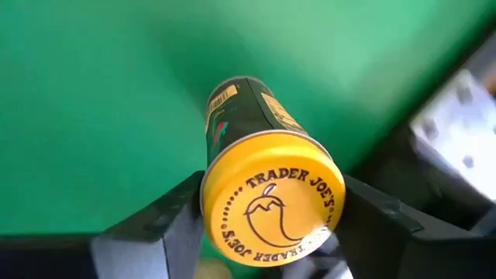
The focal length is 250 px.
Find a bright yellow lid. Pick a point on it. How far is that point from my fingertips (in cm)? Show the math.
Where the fingertips would meet: at (273, 181), depth: about 10.9 cm
Bright yellow lid: at (273, 198), depth: about 7.8 cm
Forward = object depth - fingertip depth = 7.8 - 10.9 = -3.1 cm
Right of the fingertips: about -0.3 cm
Down from the fingertips: about 0.0 cm
Straight-line distance = sqrt(forward^2 + right^2 + down^2) = sqrt((-3.1)^2 + (-0.3)^2 + 0.0^2) = 3.1 cm
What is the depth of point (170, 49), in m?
0.17
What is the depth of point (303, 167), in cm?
7.5
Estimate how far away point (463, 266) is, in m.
0.04
